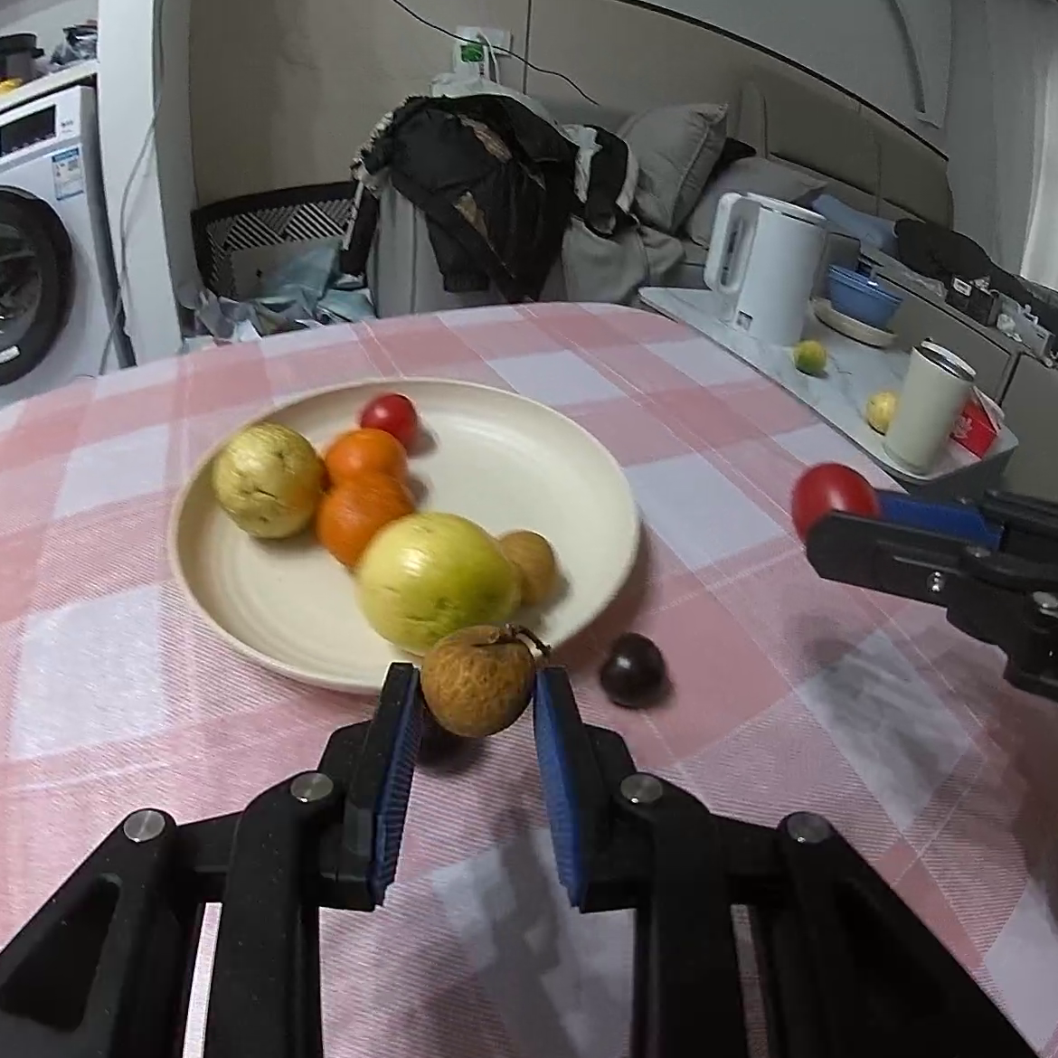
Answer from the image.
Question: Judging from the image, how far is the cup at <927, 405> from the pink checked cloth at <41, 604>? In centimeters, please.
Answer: 73.0 centimeters.

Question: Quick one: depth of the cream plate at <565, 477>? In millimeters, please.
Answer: 265 millimeters.

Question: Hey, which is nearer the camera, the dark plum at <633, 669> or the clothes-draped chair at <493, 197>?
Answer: The dark plum.

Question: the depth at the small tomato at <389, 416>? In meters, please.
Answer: 0.271 meters.

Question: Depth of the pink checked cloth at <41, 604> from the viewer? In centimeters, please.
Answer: 20.0 centimeters.

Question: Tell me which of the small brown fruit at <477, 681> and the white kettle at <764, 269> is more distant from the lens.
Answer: The white kettle.

